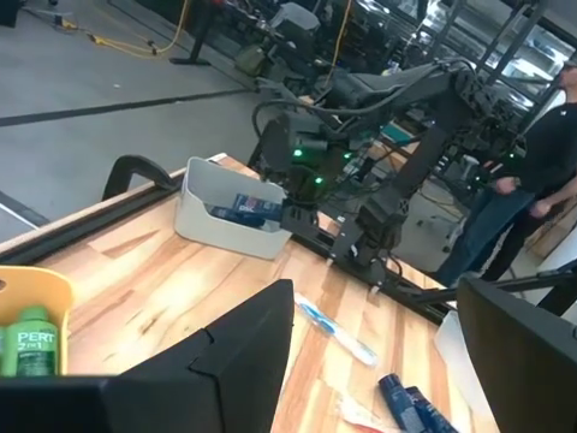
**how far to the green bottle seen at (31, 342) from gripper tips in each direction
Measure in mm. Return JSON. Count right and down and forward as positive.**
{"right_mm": -277, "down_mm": 154, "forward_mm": 175}

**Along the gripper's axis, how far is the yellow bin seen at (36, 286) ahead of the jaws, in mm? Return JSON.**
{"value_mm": 211}

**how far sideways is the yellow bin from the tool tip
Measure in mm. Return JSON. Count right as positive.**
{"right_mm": -292}

